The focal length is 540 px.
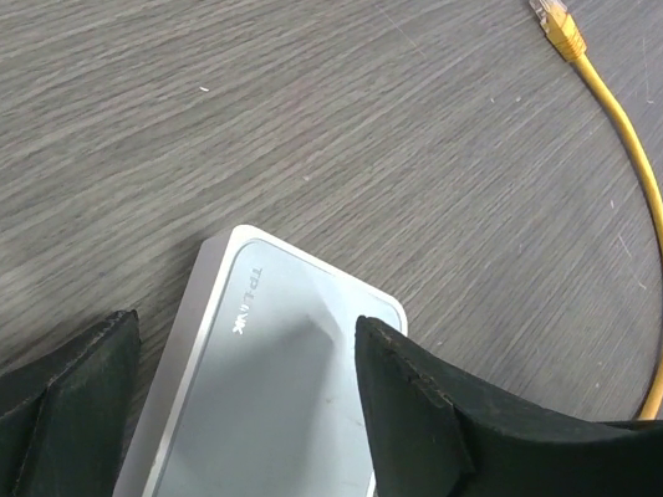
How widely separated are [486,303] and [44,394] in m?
0.200

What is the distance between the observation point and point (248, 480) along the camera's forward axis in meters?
0.135

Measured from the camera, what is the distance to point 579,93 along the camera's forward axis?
0.321 meters

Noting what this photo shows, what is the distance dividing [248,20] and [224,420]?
5.31 inches

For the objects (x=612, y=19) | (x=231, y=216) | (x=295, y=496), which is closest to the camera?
(x=295, y=496)

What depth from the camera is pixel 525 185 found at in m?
0.276

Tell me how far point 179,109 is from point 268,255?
0.058 meters

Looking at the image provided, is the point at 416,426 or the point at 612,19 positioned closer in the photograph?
the point at 416,426

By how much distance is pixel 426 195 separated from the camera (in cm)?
23.0

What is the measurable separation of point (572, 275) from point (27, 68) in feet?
0.862

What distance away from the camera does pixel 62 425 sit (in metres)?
0.084

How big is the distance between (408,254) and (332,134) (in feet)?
0.184

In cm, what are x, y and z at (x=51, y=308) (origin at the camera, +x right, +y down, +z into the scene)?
(-7.4, 1.6, 13.3)

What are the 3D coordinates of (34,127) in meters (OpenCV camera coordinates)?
(-0.081, -0.033, 0.137)

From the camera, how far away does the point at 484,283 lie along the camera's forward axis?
24.6 centimetres

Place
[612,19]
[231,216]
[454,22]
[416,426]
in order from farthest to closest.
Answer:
[612,19] > [454,22] > [231,216] > [416,426]

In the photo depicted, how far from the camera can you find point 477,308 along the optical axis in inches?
9.45

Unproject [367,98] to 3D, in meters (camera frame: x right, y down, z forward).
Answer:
(0.013, -0.059, 0.218)

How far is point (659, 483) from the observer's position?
0.046 metres

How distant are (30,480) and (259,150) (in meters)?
0.131

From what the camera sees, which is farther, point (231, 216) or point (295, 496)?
point (231, 216)

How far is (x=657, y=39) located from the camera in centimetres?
39.8
